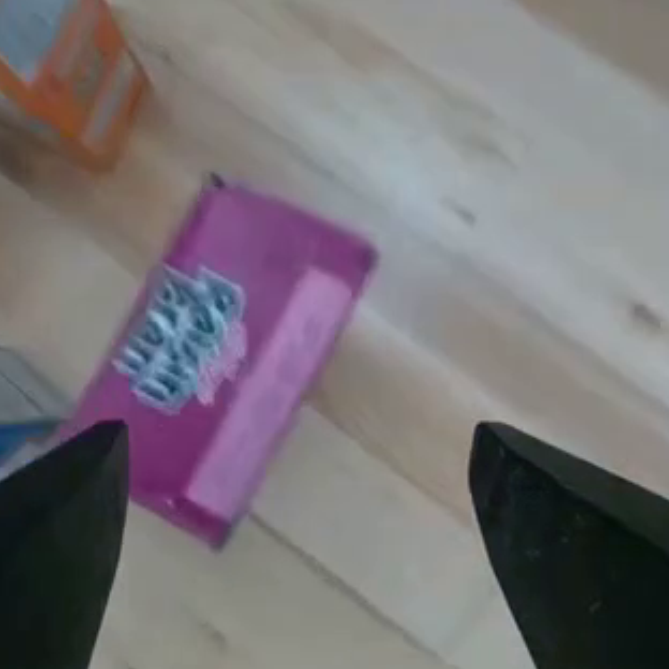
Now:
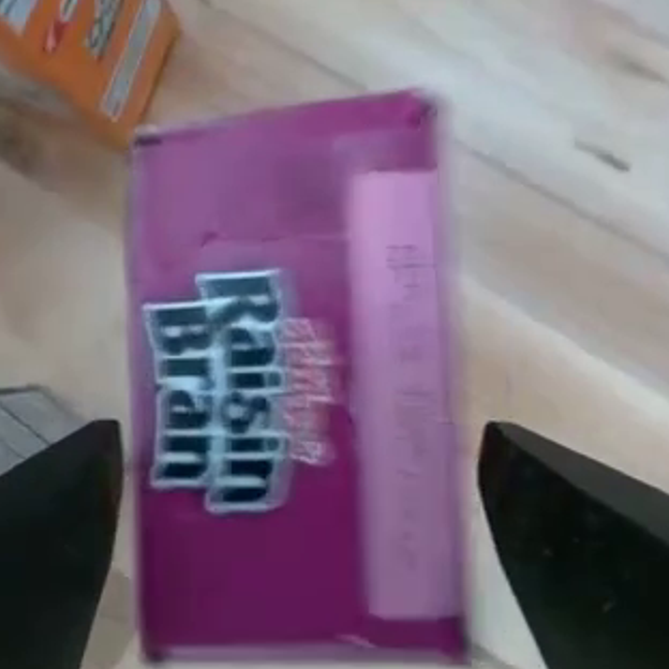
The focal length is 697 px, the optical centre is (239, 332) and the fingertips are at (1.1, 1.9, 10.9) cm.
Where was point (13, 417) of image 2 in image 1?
out of view
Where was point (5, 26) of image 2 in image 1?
[20, 82]
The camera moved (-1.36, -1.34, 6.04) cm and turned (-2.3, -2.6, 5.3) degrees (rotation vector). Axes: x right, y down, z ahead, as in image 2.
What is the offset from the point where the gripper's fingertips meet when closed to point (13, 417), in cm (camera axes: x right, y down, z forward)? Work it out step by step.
Match in image 1: out of view, so can't triangulate
Depth by eye ≈ 18.0 cm
Right of the camera = (x - centre x) · depth / focal length = (13 - 239) · 18.0 / 697 = -5.8 cm
Down from the camera = (y - centre y) · depth / focal length = (417 - 332) · 18.0 / 697 = 2.2 cm
From the fingertips = (right, down, depth) - fingertips = (-5.8, 2.2, 18.0) - (1.1, 1.9, 10.9) = (-6.9, 0.3, 7.1) cm
Between the fingers? no
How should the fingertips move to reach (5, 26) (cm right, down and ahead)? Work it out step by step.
Match in image 1: (20, 82)
Lens distortion: small
With the camera's turn undone = (20, 82) rotated by (2.3, 2.6, -5.3) degrees = (28, 74)
Disparity in y = 74 - 26 = 48 px
Pixels from centre = 74 - 332 = -258 px
Depth = (focal length · move down - pixels from centre · move ahead) / disparity = (697 · (-1.34) - (-258) · 6.04) / 48 = (-933.98 - (-1558.32)) / 48 = 624.34 / 48 = 13.0 cm
Right of the camera = (x - centre x) · depth / focal length = (5 - 239) · 13.0 / 697 = -4.4 cm
Down from the camera = (y - centre y) · depth / focal length = (26 - 332) · 13.0 / 697 = -5.7 cm
From the fingertips = (right, down, depth) - fingertips = (-4.4, -5.7, 13.0) - (1.1, 1.9, 10.9) = (-5.5, -7.6, 2.1) cm
Between the fingers? no
